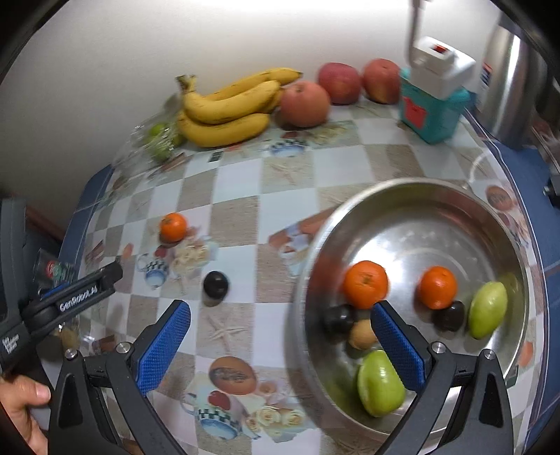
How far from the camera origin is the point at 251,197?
0.252 metres

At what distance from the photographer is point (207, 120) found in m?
0.283

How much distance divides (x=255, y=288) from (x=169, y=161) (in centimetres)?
30.9

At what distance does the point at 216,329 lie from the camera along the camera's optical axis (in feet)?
0.662

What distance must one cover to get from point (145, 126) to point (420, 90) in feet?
1.796

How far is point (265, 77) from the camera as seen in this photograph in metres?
0.265

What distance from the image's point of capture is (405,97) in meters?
0.199

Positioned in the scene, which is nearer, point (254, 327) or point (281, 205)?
point (254, 327)

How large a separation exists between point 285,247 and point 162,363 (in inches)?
6.41

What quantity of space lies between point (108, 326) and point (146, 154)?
316 millimetres

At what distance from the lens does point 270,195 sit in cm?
24.5

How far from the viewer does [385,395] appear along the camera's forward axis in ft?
0.359

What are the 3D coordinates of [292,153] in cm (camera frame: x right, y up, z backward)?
(1.8, 11.3, -26.3)

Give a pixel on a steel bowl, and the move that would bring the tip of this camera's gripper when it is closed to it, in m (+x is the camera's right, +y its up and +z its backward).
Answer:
[420,196], offset (0.137, 0.080, -0.044)

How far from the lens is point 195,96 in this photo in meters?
0.277

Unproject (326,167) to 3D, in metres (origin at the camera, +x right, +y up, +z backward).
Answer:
(0.057, 0.087, -0.240)

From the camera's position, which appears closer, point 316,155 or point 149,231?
point 316,155

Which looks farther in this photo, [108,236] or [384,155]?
[108,236]
